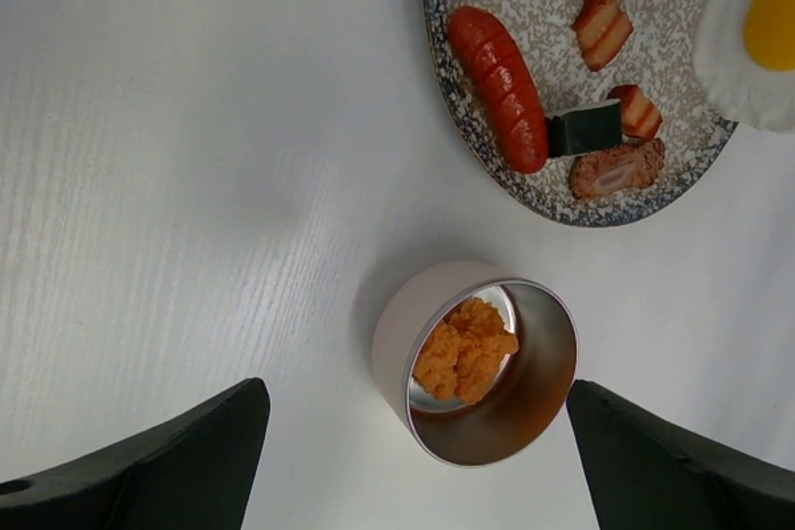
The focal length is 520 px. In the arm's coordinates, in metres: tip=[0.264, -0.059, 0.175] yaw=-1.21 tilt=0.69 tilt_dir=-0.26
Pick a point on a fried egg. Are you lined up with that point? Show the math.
Fried egg: at (786, 41)
Going straight down, the gripper lands at: (296, 273)
Gap right in the image ≈ 0.178 m
Gap up in the image ≈ 0.110 m
Image right, in the arm's axes = (cos(yaw), sin(yaw)) = (cos(-1.21), sin(-1.21)) = (0.353, -0.936)
Image up, in the arm's axes = (-sin(yaw), cos(yaw)) = (0.936, 0.353)
Move = gap right · image right + gap up · image up = 0.178 · (0.353, -0.936) + 0.110 · (0.936, 0.353) = (0.166, -0.128) m
Goal = tip + move = (0.264, -0.059) + (0.166, -0.128) = (0.430, -0.187) m
Distance to move = √(0.166² + (-0.128)²) = 0.210 m
Lined up (within 0.02 m)? 0.210 ≥ 0.02, so no
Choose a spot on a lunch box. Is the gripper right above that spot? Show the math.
Lunch box: at (521, 412)
Going straight down, the gripper lands at: (296, 273)
Gap right in the image ≈ 0.130 m
Gap up in the image ≈ -0.095 m
Image right, in the arm's axes = (cos(yaw), sin(yaw)) = (cos(-1.21), sin(-1.21)) = (0.353, -0.936)
Image up, in the arm's axes = (-sin(yaw), cos(yaw)) = (0.936, 0.353)
Move = gap right · image right + gap up · image up = 0.130 · (0.353, -0.936) + (-0.095) · (0.936, 0.353) = (-0.043, -0.155) m
Goal = tip + move = (0.264, -0.059) + (-0.043, -0.155) = (0.221, -0.214) m
Distance to move = √((-0.043)² + (-0.155)²) = 0.161 m
Lined up (within 0.02 m)? 0.161 ≥ 0.02, so no
